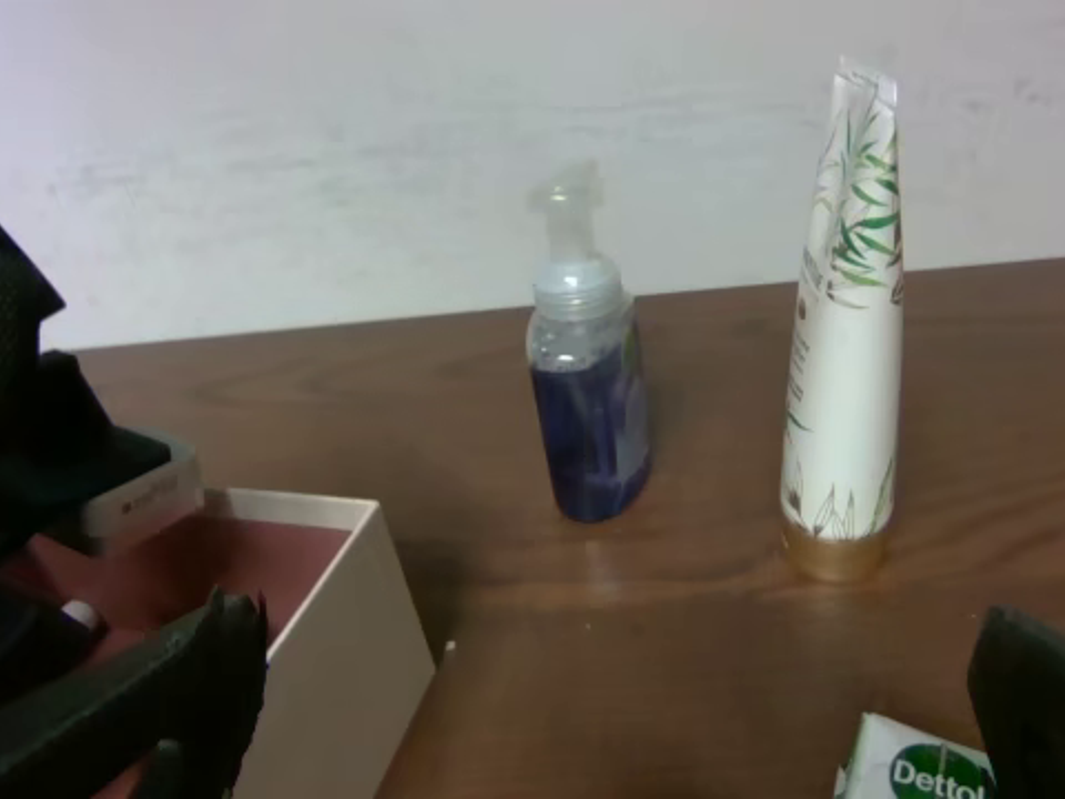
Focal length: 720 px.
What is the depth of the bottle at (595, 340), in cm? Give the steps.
Real size ~ 5.4 cm
Opposite edges: (527, 350), (637, 335)
Apparent size = sqrt((637 - 527)**2 + (350 - 335)**2) = 111 px
Distance = focal length * real size / apparent size = 720 * 5.4 / 111 = 35.0 cm
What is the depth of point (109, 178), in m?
0.545
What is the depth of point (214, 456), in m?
0.462
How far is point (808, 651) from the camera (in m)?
0.291
